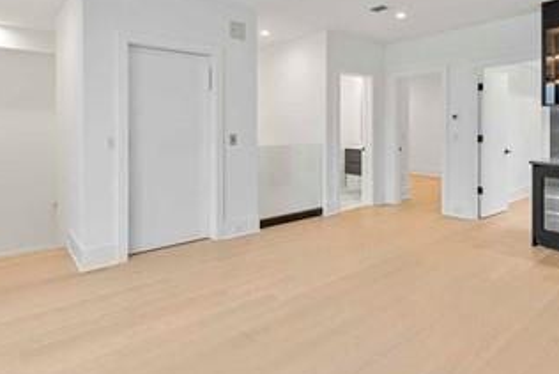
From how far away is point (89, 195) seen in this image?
12.4 ft

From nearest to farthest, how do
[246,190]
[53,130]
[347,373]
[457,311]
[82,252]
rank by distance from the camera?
[347,373] → [457,311] → [82,252] → [246,190] → [53,130]

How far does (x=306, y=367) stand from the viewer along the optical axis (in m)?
2.25

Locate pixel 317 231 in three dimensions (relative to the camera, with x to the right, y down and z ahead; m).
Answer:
(0.49, 0.48, 5.02)

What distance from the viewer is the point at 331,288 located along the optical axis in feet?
10.7

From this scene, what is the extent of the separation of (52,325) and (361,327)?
6.40 feet

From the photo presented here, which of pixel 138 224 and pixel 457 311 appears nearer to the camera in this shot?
pixel 457 311

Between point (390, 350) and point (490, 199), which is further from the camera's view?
point (490, 199)

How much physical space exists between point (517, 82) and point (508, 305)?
472 cm

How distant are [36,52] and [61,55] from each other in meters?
1.17

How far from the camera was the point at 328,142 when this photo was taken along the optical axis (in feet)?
18.9

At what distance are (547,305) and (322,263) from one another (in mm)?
1756

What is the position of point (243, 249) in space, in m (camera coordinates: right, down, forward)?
(-0.34, 0.58, 4.32)

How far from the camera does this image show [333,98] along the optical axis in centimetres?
569

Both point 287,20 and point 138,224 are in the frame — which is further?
point 287,20

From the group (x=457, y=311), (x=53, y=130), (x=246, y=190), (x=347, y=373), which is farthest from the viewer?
(x=53, y=130)

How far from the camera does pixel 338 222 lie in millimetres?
5453

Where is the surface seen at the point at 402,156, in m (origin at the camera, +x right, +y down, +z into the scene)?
(2.04, -0.54, 6.52)

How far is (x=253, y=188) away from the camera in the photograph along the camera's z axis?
4.90 meters

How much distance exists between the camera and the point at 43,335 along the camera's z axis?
8.83ft

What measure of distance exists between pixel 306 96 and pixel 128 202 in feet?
10.1

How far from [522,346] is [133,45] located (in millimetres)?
3888

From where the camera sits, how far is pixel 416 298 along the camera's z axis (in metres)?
3.04
